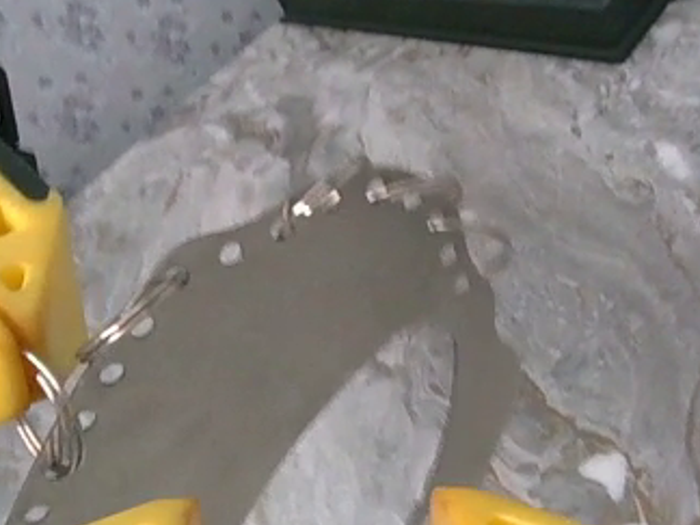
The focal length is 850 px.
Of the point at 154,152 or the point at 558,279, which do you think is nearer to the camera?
the point at 558,279

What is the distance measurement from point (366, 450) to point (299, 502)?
4.2 centimetres

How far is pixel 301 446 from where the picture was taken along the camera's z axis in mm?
442

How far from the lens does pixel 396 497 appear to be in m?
0.398

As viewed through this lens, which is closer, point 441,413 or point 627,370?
point 627,370

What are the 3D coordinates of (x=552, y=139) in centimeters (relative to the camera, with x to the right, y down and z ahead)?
(11.9, -7.4, 50.5)

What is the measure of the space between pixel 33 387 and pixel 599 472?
0.933 feet

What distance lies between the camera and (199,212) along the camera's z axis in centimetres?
62.5

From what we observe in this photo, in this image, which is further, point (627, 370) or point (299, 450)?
point (299, 450)

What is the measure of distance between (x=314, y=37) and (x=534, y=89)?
247 millimetres

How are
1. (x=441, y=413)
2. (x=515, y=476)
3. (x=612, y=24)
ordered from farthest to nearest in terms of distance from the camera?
(x=612, y=24), (x=441, y=413), (x=515, y=476)

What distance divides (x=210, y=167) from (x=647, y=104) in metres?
0.330

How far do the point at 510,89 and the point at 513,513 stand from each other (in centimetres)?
49.4

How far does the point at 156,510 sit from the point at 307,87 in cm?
60.6

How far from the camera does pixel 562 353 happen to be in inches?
16.02

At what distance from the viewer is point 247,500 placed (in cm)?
43.1

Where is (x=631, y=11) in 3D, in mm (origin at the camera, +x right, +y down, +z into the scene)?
(171, -153, 513)

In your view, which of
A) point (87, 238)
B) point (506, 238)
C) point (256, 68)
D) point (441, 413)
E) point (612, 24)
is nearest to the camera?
point (441, 413)

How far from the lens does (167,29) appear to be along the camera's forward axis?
0.775 m

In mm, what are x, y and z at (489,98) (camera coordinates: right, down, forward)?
(91, -109, 556)

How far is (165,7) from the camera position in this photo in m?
0.767

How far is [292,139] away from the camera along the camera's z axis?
633 millimetres

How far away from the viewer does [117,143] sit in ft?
2.595
